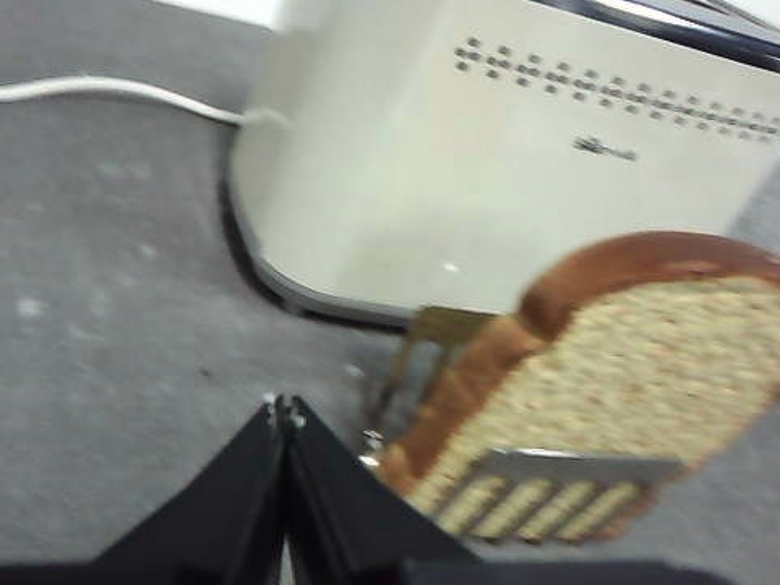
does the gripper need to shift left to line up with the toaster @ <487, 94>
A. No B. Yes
A
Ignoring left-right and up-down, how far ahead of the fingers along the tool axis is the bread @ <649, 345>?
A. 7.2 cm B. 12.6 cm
A
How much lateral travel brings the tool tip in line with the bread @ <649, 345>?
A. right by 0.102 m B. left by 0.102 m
A
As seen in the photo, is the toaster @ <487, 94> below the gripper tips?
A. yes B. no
B
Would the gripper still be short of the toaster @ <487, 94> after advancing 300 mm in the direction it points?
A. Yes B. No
B
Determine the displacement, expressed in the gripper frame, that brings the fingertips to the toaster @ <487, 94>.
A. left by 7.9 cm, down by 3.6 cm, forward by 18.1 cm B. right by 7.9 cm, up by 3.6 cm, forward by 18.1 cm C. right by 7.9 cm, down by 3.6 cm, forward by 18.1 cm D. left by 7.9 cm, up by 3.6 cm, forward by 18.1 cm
B
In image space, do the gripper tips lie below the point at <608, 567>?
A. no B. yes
A
